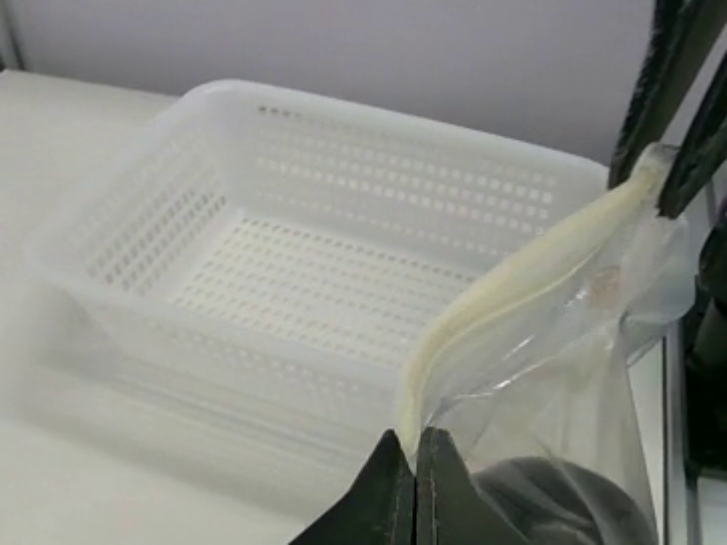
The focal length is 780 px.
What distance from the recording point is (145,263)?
597mm

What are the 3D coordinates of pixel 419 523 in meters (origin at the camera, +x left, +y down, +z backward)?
(-0.007, 0.032, -0.096)

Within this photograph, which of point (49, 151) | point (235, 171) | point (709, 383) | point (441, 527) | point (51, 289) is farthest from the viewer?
point (49, 151)

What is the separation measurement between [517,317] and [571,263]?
0.02 m

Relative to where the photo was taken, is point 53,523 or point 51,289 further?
point 51,289

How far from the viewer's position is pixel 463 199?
62.8 cm

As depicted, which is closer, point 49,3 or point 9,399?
point 9,399

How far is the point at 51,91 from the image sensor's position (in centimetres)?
86.1

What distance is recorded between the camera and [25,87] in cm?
86.8

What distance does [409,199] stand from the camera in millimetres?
646

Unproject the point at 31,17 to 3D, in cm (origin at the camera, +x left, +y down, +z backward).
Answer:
(36.0, -27.6, -90.0)

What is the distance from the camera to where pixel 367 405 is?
479 millimetres

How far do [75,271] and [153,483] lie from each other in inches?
5.84

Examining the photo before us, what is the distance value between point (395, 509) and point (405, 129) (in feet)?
1.77

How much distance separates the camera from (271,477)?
19.25 inches

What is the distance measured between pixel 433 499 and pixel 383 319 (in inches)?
19.52

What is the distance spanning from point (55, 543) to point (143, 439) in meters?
0.09

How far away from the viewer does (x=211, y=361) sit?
50.2cm

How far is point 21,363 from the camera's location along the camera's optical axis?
56.3cm

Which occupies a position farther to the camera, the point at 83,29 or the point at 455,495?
the point at 83,29

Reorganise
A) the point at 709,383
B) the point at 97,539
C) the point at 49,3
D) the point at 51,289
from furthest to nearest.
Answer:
the point at 49,3 > the point at 51,289 > the point at 709,383 > the point at 97,539

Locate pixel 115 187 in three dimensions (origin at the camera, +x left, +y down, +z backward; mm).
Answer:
(171, -58, -560)

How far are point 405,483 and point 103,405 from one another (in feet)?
1.52
